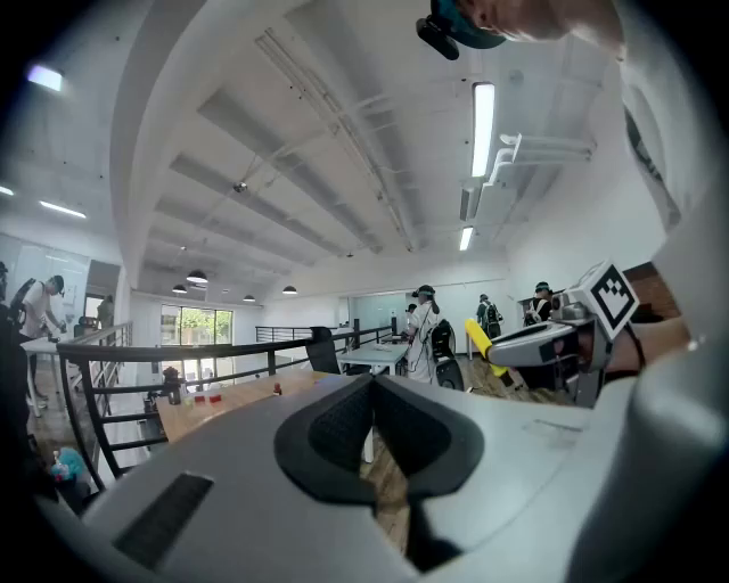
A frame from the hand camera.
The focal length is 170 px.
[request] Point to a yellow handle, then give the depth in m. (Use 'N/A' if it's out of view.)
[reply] (476,339), 0.19m
